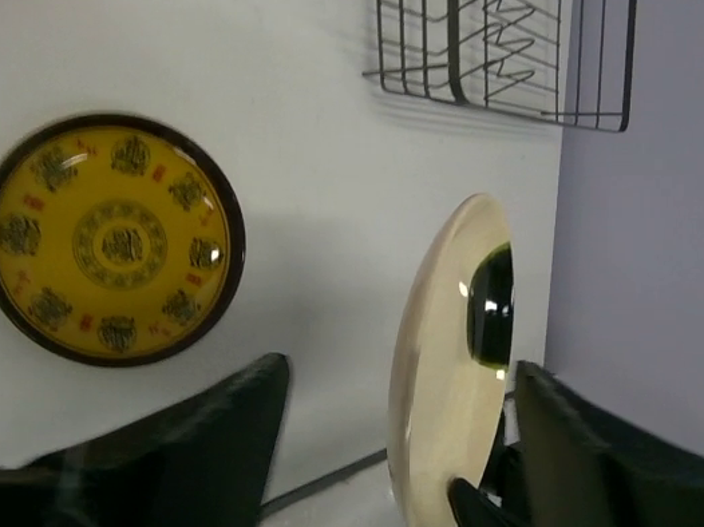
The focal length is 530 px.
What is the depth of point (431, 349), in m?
0.217
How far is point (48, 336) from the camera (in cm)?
28.6
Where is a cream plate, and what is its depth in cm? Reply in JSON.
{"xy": [453, 349], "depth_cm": 24.2}
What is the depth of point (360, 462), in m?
0.528
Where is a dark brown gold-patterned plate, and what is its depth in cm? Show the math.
Pixel: (119, 240)
Endpoints: (117, 115), (117, 365)
Apparent size = 365 - 115 = 250 px
Real size ~ 14.7 cm
Depth = focal length * real size / apparent size = 530 * 14.7 / 250 = 31.2 cm
